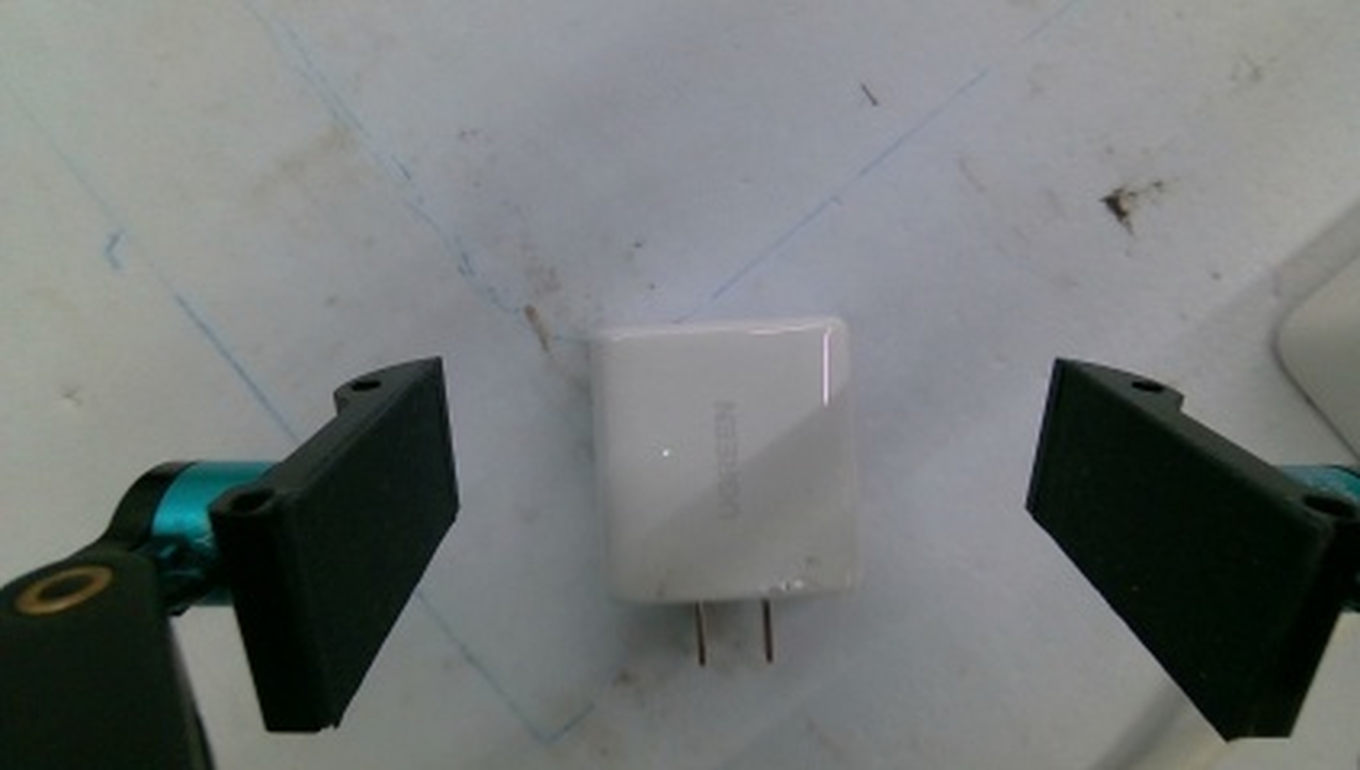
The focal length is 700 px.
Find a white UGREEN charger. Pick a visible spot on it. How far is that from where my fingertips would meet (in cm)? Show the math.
Where the fingertips would meet: at (739, 431), depth ≈ 11.4 cm
White UGREEN charger: at (723, 441), depth ≈ 12.2 cm
Ahead = object depth − fingertip depth = 12.2 − 11.4 = 0.8 cm
Right of the fingertips ≈ -0.2 cm
Down from the fingertips ≈ 0.2 cm
Straight-line distance = √(ahead² + right² + down²) = √(0.8² + (-0.2)² + 0.2²) = 0.8 cm
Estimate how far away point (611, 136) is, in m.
0.150
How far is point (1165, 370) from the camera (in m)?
0.147
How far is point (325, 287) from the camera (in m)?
0.151
